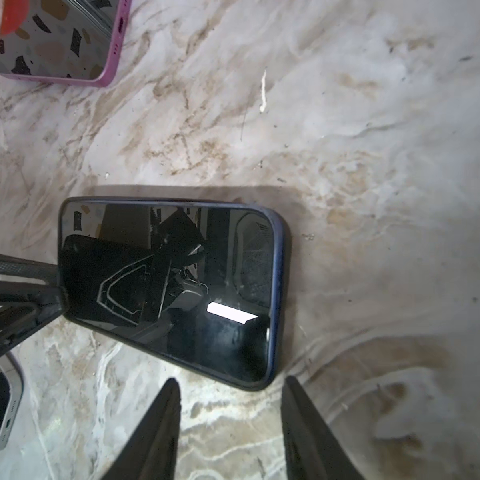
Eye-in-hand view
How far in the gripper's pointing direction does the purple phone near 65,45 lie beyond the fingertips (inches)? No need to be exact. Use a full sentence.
In the pointing direction, the distance still to close between the jaws and the purple phone near 65,45 is 7 in.
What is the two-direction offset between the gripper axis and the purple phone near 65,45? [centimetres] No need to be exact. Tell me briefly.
Shift 11 cm left and 12 cm up.
